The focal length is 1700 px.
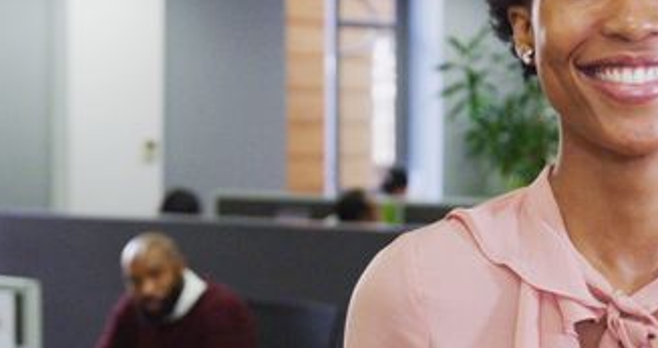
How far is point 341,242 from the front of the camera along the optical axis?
5468 millimetres

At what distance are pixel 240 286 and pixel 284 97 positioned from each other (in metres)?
4.62

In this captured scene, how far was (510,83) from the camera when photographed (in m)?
11.5

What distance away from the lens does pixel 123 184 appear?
369 inches

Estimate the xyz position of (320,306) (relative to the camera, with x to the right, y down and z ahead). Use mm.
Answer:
(-21, 347, 4456)

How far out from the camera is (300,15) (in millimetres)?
10728

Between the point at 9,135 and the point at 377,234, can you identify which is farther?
the point at 9,135

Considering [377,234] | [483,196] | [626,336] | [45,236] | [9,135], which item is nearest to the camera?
[626,336]

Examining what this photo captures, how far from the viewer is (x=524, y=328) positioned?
3.42ft

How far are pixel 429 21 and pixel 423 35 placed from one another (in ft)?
0.36

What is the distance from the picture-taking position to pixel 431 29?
1124cm

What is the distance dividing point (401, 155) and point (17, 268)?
4.95 m

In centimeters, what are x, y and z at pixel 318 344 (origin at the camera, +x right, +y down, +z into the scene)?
(-3, 44, 442)

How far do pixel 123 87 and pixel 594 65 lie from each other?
27.6 feet

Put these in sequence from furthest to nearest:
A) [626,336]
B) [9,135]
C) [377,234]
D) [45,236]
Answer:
[9,135] > [45,236] > [377,234] > [626,336]

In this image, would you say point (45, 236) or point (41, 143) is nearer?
point (45, 236)

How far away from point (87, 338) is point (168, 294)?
1916 millimetres

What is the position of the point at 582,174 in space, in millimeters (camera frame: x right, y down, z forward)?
(167, 0, 1110)

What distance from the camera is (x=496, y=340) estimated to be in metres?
1.06

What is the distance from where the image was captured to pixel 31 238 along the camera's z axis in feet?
22.0

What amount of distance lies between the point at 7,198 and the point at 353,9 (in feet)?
9.62

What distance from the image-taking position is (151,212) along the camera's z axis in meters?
9.55

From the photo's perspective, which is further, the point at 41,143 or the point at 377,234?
the point at 41,143
